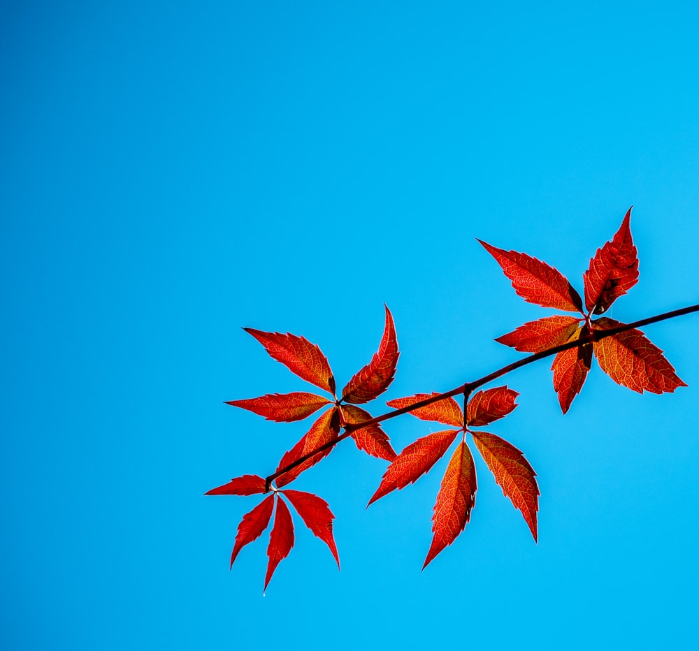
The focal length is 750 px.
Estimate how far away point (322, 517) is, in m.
0.337
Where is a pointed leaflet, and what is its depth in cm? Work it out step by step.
Location: (453, 501)
Edge pixels: (423, 568), (467, 446)
Size in the image = √((467 - 423)² + (568 - 446)²) = 130 px
Actual size ≈ 5.6 cm
Distance = focal length × actual size / size in the image = 750 × 5.6 / 130 = 32.3 cm
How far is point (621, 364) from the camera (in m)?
0.305
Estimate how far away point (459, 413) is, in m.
0.319
